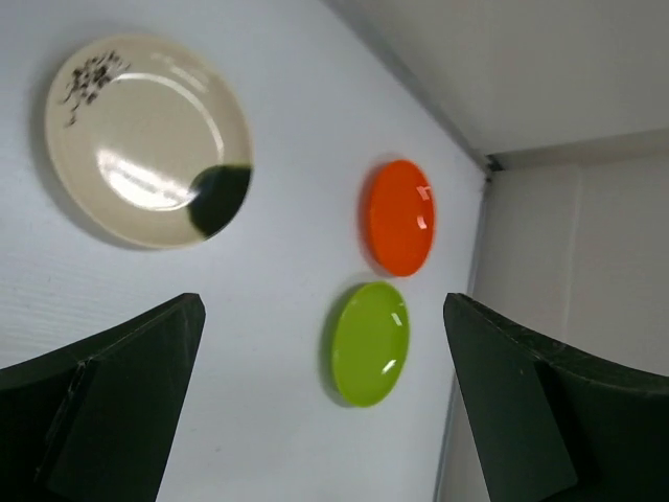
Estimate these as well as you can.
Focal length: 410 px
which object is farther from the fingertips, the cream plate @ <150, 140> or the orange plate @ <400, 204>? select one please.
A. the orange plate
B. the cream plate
A.
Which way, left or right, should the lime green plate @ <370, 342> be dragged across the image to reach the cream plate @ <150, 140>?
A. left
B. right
A.
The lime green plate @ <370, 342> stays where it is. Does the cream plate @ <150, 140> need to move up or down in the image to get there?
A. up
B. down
B.
